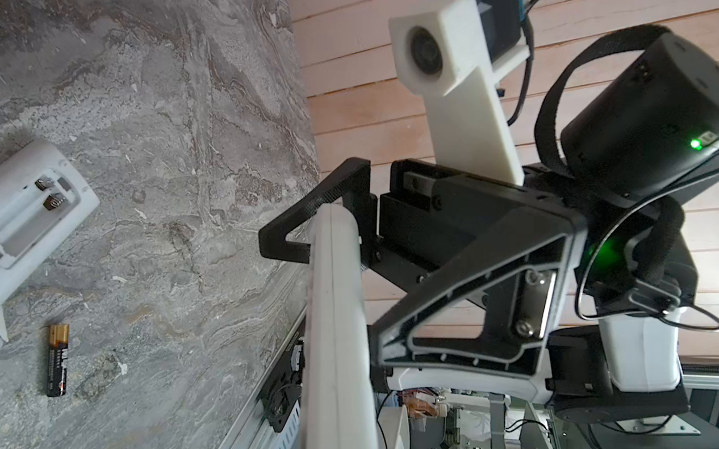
1. Camera distance of the spot at pixel (42, 8)?
A) 13.6cm
B) 25.4cm
C) 7.3cm
D) 3.9cm
B
2. Camera-to-spot at pixel (363, 32) range?
A) 33.8cm
B) 68.6cm
B
3. Measure the spot at pixel (635, 130) to the spot at pixel (475, 155), straight line.
A) 1.3cm
B) 7.5cm
C) 4.1cm
D) 2.3cm
B
4. Distance from camera to the spot at pixel (684, 122): does it exceed 12cm?
A) Yes
B) No
A
5. how far apart the spot at pixel (489, 166) and the spot at pixel (267, 47)
A) 45.6cm
B) 23.9cm
A
6. Along the viewing direction, how far away is the spot at pixel (267, 47)?
A) 55.2cm
B) 28.2cm
C) 14.4cm
D) 7.4cm
A
7. What's the distance to the spot at pixel (635, 130) from the camera position?
A) 90.4cm
B) 9.0cm
C) 19.4cm
D) 41.9cm
C
